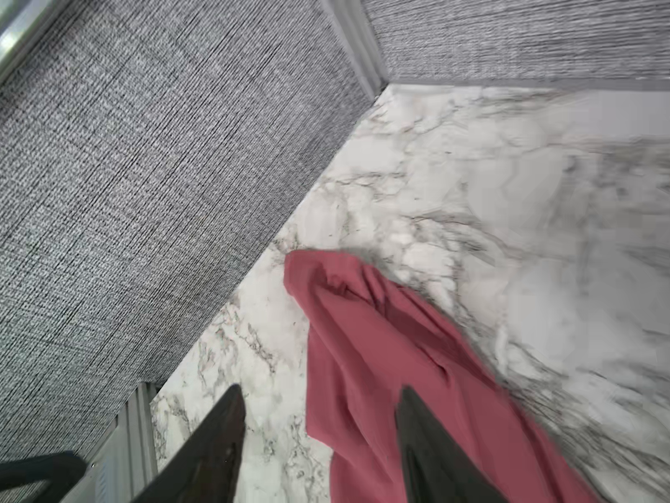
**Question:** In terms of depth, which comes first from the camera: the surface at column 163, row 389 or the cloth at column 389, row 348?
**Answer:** The cloth at column 389, row 348

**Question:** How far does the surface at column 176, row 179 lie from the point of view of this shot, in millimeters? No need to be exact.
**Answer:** 443 millimetres

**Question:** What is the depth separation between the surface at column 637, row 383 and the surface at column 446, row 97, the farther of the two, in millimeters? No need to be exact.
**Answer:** 218 millimetres

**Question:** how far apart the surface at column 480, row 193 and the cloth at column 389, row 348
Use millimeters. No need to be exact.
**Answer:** 198 millimetres

